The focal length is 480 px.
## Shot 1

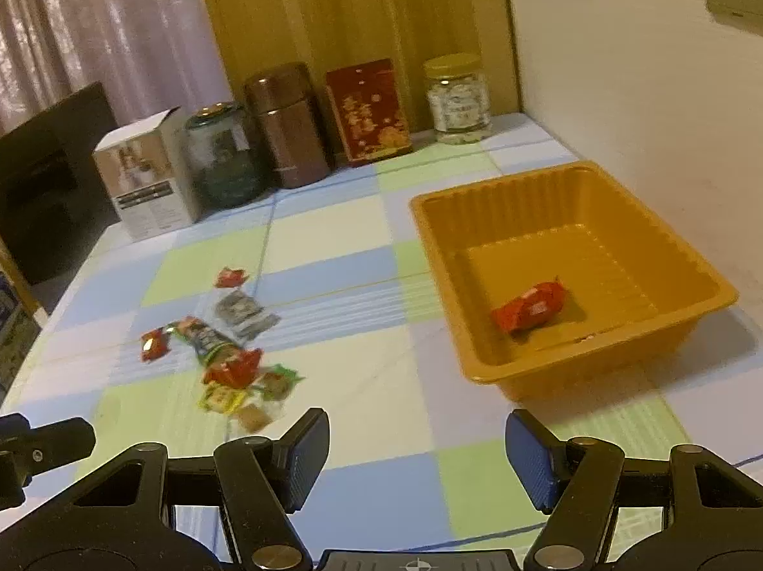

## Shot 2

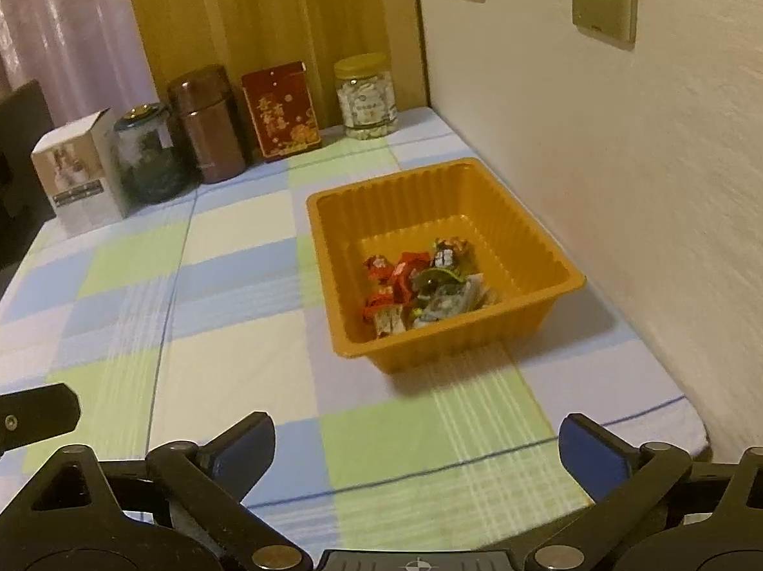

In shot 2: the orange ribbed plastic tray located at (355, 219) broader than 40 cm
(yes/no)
no
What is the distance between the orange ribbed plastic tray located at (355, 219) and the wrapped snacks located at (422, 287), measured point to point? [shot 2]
~15.3 cm
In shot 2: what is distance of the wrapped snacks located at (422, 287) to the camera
~46.4 cm
